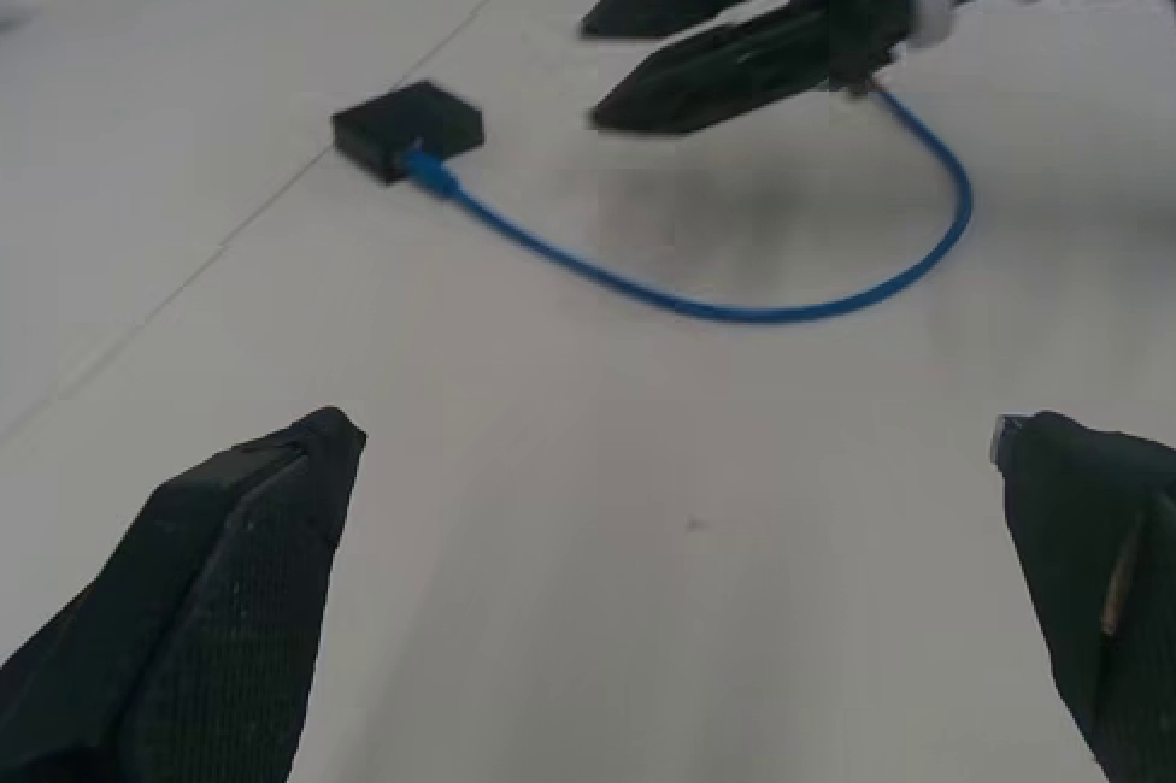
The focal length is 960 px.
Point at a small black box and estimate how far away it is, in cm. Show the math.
Pixel: (422, 119)
Edges: (345, 156), (468, 106)
Size in the image = sqrt((468 - 345)^2 + (156 - 106)^2) = 133 px
Real size ≈ 5.9 cm
Depth = focal length * real size / size in the image = 960 * 5.9 / 133 = 42.6 cm
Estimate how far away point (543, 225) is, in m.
0.375
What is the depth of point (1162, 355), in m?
0.324
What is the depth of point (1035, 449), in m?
0.093
